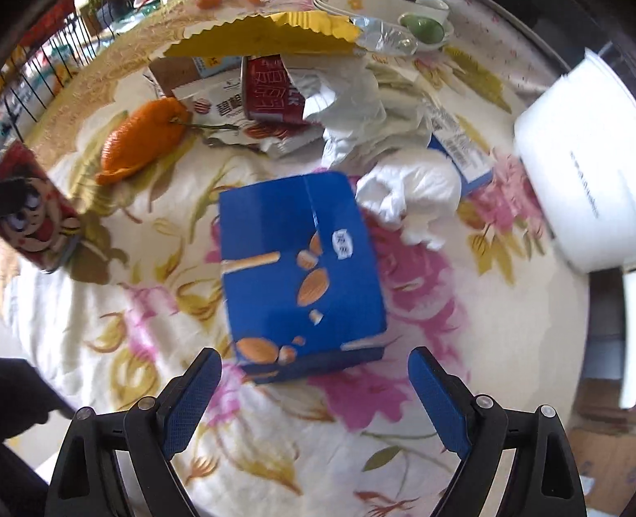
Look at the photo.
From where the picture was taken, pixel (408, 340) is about 12 cm away.
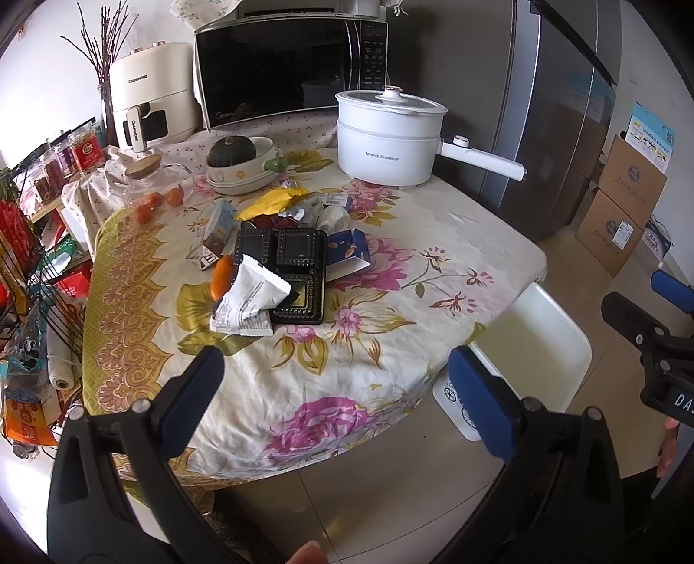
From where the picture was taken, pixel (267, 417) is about 23 cm away.
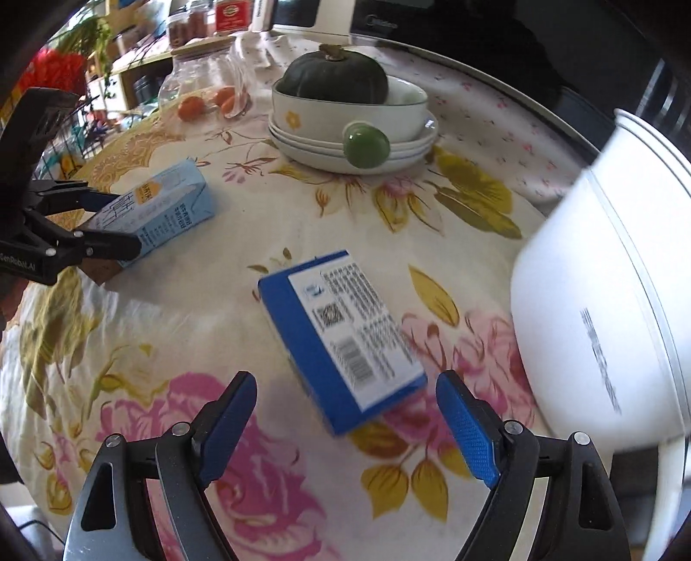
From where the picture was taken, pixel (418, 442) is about 13 cm away.
